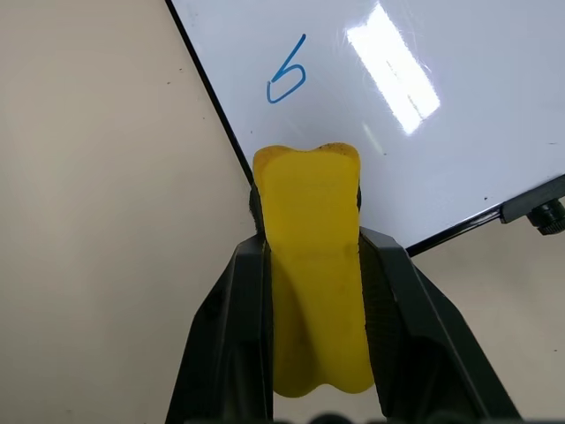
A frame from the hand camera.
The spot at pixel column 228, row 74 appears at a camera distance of 9 inches.
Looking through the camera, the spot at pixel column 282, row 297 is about 3 inches away.
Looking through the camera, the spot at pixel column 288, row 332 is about 3 inches away.
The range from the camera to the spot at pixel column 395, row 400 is 3 inches.
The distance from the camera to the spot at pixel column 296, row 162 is 4 inches.
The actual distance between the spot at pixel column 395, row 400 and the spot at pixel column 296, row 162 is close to 2 inches.
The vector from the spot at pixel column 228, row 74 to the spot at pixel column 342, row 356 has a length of 8 inches.
